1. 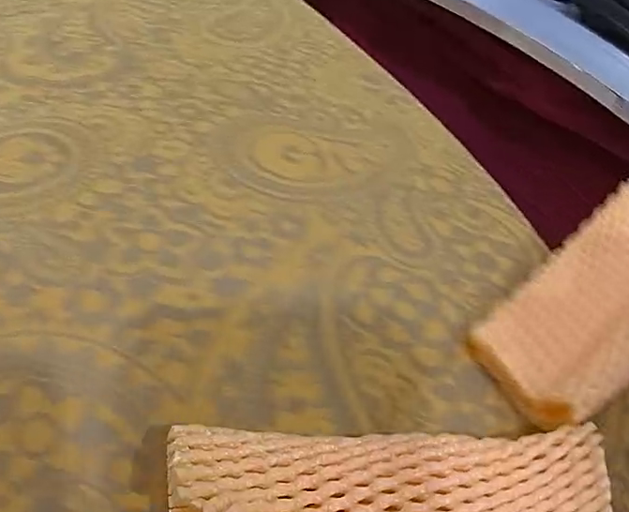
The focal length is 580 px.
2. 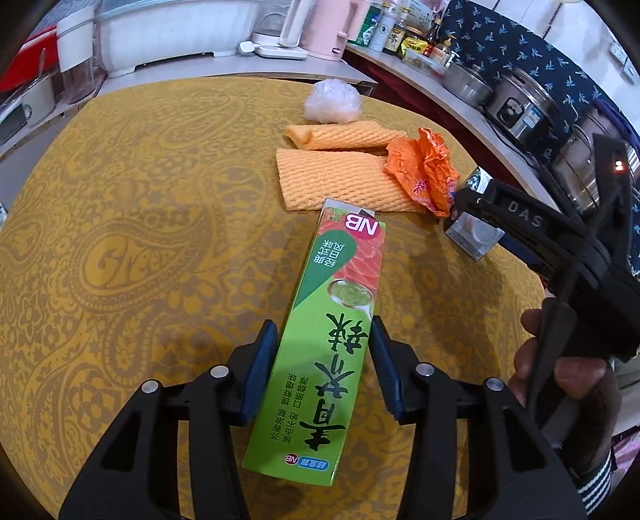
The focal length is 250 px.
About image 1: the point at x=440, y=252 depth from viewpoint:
23.7 centimetres
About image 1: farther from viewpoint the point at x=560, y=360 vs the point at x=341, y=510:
The point at x=560, y=360
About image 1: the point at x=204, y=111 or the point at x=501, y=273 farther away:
The point at x=204, y=111
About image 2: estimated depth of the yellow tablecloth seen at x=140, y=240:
13.0 centimetres
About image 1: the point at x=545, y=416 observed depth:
18.1 centimetres
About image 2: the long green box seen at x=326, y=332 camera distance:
10.2 centimetres
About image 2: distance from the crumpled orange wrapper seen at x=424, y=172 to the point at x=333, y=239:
12.3 centimetres
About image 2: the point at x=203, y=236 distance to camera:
14.6 centimetres
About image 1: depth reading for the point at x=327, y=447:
14.3 centimetres
